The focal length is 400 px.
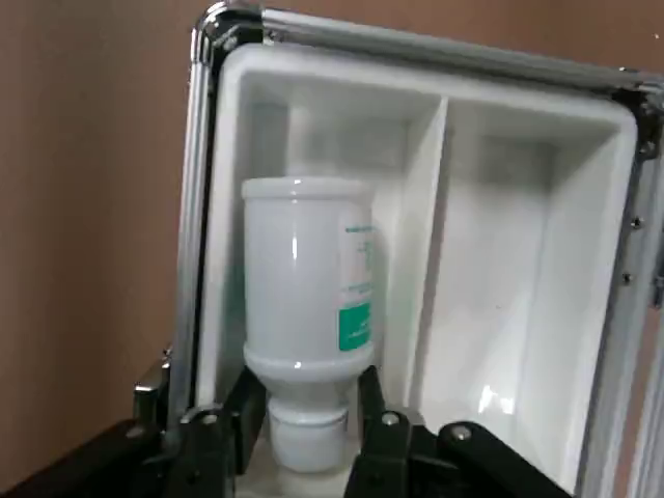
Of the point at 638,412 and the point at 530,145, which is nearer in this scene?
the point at 638,412

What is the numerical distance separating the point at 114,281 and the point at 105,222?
34mm

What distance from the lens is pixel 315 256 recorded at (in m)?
0.117

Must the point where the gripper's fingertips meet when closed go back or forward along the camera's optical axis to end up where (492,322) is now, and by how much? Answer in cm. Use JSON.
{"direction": "forward", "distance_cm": 1.9}

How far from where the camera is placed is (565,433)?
149 mm

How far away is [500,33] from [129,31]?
0.214m

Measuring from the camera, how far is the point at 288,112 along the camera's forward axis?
0.495ft

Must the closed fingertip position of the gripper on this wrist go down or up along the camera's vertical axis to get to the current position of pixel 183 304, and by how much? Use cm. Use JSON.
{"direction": "up", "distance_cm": 3.5}

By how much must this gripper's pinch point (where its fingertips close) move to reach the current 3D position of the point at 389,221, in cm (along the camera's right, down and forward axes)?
(3.1, -6.4, 0.7)

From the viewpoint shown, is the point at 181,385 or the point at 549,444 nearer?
the point at 181,385

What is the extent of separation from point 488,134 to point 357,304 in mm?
89

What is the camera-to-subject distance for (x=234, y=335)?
0.455ft

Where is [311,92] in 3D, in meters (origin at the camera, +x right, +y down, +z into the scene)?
(-0.007, -0.053, 0.132)

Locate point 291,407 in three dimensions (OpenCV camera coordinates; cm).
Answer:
(-1.3, 4.8, 12.6)

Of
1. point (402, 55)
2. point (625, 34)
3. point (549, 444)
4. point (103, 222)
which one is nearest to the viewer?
point (402, 55)

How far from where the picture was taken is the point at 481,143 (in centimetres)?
16.4

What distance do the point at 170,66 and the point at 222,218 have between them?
5.84 inches

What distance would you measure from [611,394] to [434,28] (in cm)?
21.0

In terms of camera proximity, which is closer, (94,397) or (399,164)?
(399,164)

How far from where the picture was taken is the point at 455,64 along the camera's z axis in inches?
4.98

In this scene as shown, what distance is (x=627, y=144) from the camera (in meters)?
0.137

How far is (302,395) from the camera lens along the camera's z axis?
0.403ft

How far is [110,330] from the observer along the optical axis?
0.771 ft

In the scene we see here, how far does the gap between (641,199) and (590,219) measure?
0.053 feet

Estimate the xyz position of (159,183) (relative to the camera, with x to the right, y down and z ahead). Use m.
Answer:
(-0.100, -0.041, 0.229)

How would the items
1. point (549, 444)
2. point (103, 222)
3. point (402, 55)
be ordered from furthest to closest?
point (103, 222) > point (549, 444) > point (402, 55)

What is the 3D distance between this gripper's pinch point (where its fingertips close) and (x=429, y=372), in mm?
52
